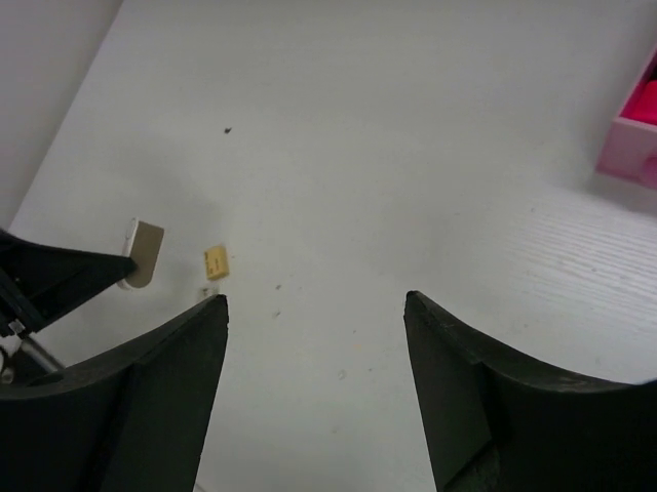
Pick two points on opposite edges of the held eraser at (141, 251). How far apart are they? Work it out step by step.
Real size ≈ 5.8 cm
Edges: (133, 288), (149, 223)
Size in the image = √((149 − 133)² + (288 − 223)²) = 67 px
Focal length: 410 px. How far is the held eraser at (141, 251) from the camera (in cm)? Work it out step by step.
Distance from the camera = focal length × real size ÷ size in the image = 410 × 5.8 ÷ 67 = 35.5 cm
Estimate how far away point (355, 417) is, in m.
0.34
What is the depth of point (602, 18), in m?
0.34
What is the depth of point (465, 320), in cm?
32.4
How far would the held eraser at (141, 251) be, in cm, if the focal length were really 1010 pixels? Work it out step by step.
Distance from the camera = focal length × real size ÷ size in the image = 1010 × 5.8 ÷ 67 = 87.4 cm
